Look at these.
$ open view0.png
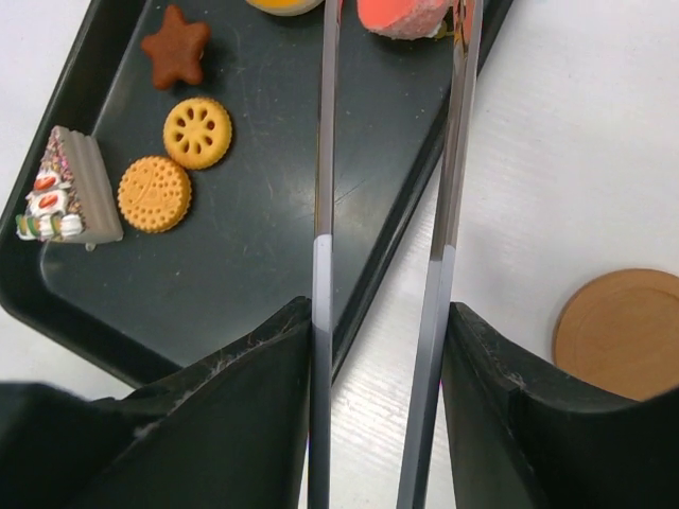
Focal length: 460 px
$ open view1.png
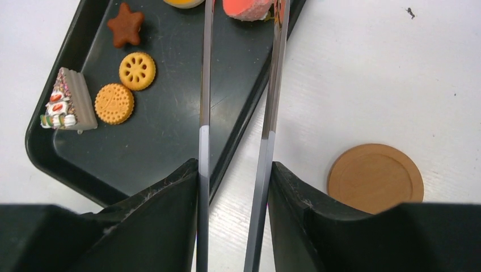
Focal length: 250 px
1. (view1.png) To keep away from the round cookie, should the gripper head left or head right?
right
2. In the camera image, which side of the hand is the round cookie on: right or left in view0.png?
left
